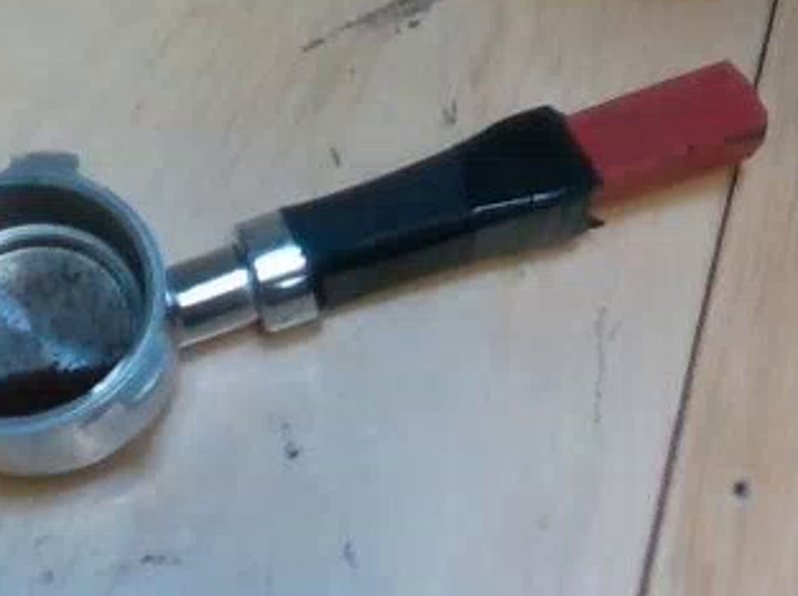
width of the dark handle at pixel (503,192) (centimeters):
2.5
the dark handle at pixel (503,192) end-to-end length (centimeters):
7.0
